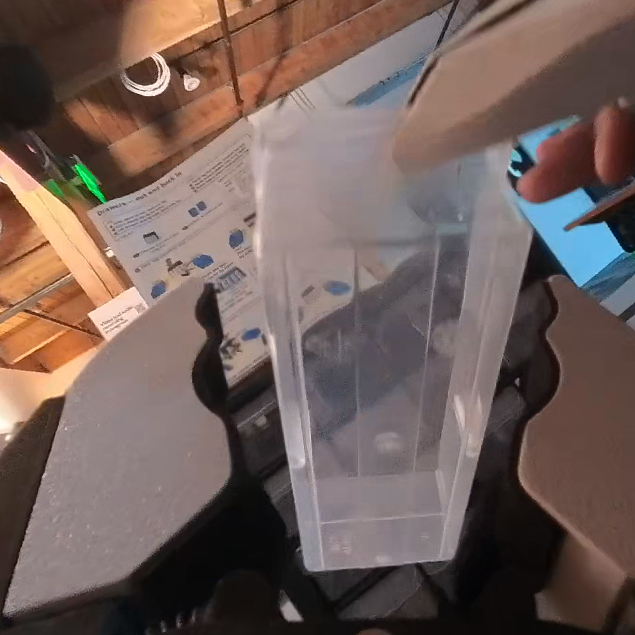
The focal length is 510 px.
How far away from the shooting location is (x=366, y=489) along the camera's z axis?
0.160m

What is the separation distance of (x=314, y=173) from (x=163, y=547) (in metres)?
0.075

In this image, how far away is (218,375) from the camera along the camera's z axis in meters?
0.106

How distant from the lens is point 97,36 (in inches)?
127.78

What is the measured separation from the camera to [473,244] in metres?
0.104

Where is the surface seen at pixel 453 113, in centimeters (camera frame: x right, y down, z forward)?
(2.6, -3.8, 9.0)

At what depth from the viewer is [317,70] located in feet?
15.738

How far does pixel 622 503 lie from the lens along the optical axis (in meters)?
0.064

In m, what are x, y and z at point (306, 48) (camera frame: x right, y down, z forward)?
(-0.040, -2.501, 4.729)

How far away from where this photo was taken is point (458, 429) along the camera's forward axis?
0.463ft

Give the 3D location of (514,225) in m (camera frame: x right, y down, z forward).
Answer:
(0.042, -0.019, 0.101)

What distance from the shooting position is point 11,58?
2.776m

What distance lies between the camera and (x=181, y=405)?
8.9 centimetres
